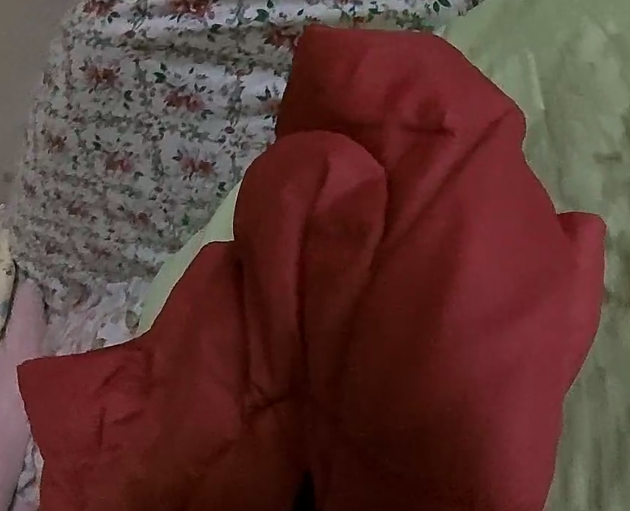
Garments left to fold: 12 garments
hey which is further back, the white rose-print floral quilt at (181, 45) or point (581, 429)
white rose-print floral quilt at (181, 45)
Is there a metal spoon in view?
No, there is no metal spoon in view.
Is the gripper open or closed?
Can't tell, no jaws are clearly visible
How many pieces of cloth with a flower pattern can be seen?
Just one
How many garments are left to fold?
12 garments
